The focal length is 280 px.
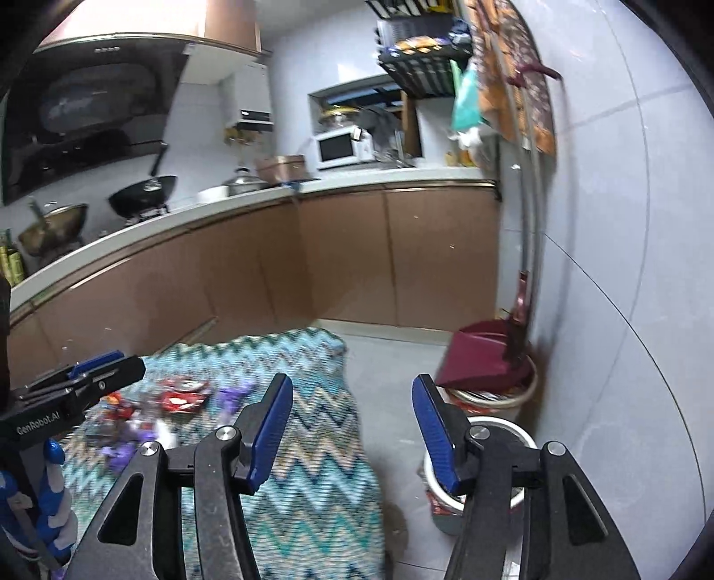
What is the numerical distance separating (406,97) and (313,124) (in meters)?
0.665

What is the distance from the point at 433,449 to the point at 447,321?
1182 mm

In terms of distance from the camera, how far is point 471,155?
778mm

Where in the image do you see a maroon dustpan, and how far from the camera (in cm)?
(478, 357), 68.8 cm

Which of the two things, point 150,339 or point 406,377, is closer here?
point 150,339

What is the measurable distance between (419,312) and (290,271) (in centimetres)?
63.1

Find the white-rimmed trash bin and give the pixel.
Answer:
(500, 426)

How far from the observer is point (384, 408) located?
3.196 feet

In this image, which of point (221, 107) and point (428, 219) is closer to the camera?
point (428, 219)

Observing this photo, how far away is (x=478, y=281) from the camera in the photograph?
105.2 cm

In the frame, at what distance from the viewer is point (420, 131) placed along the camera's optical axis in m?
1.302

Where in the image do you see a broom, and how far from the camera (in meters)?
(522, 307), 0.512 meters

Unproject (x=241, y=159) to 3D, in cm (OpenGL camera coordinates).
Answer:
(-73.1, 99.7, -150.0)

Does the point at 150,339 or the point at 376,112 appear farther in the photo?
the point at 376,112

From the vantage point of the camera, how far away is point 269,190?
105.2 centimetres

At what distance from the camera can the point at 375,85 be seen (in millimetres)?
1371

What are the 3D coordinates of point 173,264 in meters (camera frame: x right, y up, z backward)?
(-0.554, 0.142, -0.711)

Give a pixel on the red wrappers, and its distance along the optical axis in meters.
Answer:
(183, 395), 0.403 meters

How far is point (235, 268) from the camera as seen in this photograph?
952mm

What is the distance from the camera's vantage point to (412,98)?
119.2cm

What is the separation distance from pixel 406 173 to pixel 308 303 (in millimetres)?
807
